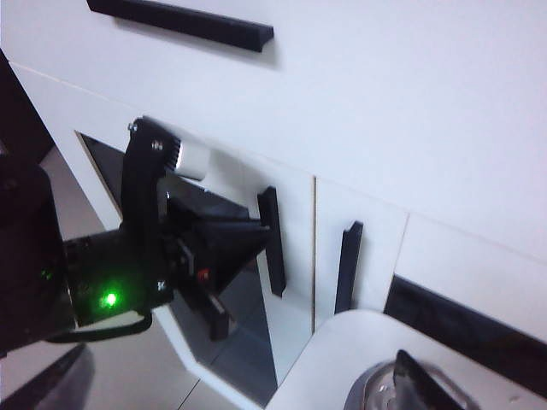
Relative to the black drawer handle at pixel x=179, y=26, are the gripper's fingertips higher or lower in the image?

lower

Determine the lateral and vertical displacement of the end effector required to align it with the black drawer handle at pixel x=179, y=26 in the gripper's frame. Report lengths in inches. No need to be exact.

2 left; 2 up

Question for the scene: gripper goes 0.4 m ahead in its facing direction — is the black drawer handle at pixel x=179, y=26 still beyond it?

no

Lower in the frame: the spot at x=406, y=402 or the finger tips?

the spot at x=406, y=402

